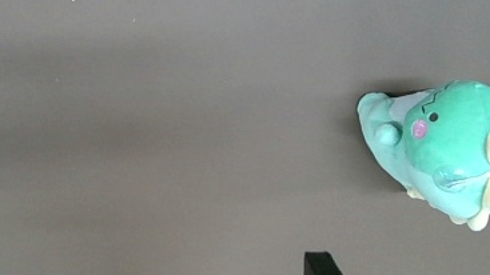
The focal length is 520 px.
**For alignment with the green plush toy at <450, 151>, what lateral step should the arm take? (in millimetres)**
238 mm to the right.

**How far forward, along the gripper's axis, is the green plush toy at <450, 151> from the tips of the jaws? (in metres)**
0.268 m.

